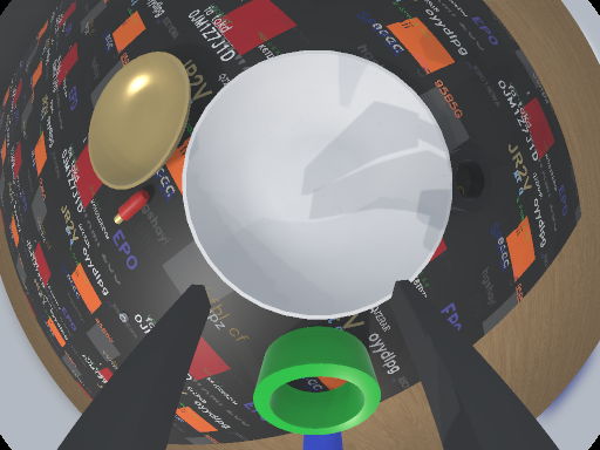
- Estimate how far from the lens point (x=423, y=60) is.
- 0.144 m.
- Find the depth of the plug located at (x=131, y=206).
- 0.159 m.
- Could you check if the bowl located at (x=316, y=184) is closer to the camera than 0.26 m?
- Yes.
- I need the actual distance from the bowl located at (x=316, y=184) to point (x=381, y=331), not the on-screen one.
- 0.139 m.
